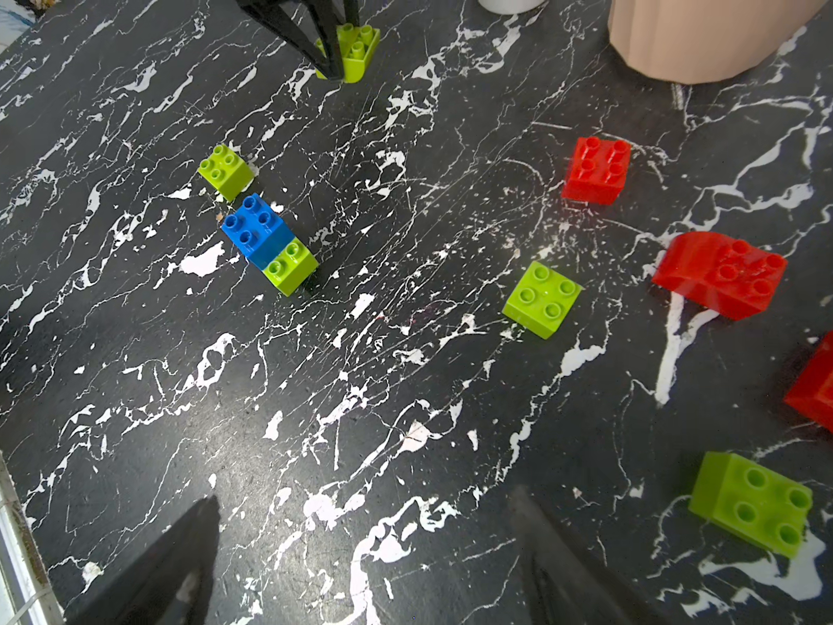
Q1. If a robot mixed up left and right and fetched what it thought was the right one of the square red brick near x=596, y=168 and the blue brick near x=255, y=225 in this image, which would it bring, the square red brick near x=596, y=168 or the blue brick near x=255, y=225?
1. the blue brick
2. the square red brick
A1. 1

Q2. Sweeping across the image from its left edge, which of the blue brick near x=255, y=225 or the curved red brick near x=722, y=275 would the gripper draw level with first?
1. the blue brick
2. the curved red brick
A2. 1

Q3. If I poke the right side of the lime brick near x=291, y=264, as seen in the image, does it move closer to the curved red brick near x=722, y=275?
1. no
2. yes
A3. 1

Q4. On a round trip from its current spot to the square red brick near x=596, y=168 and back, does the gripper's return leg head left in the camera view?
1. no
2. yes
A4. 2

